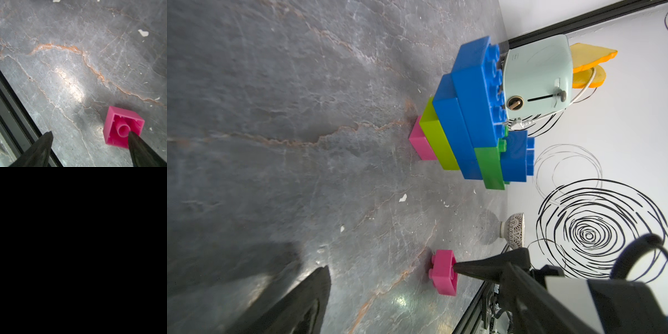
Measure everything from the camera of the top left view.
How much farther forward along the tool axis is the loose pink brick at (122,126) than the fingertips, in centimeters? around 0.7 centimeters
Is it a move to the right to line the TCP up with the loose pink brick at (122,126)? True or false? true
